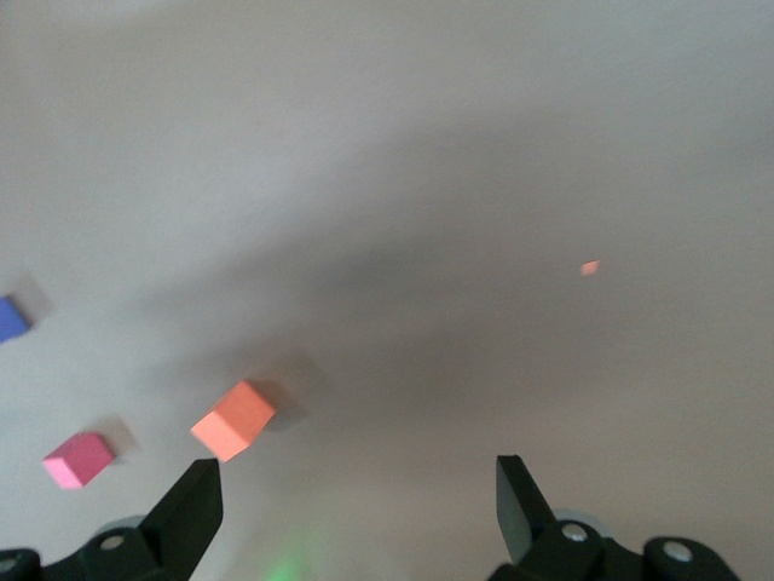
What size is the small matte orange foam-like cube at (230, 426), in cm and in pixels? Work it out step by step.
Physical size ~ 8.3 cm
Edge pixels: (209, 448), (260, 397)
Apparent size = sqrt((260 - 209)**2 + (448 - 397)**2) = 72 px
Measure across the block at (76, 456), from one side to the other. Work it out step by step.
Physical size ~ 7.2 cm
Edge pixels: (65, 441), (92, 477)
Apparent size = sqrt((92 - 65)**2 + (477 - 441)**2) = 45 px
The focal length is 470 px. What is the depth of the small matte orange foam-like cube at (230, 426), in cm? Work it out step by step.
Depth = focal length * physical size / apparent size = 470 * 8.3 / 72 = 54.2 cm
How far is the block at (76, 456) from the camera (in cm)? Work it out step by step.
Depth = focal length * physical size / apparent size = 470 * 7.2 / 45 = 75.2 cm
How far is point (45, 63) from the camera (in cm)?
48.4
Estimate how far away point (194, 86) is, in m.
0.44
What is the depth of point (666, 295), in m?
0.39
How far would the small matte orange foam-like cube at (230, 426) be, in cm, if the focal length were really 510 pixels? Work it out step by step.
Depth = focal length * physical size / apparent size = 510 * 8.3 / 72 = 58.8 cm
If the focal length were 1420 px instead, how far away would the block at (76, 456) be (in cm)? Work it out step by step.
Depth = focal length * physical size / apparent size = 1420 * 7.2 / 45 = 227.2 cm
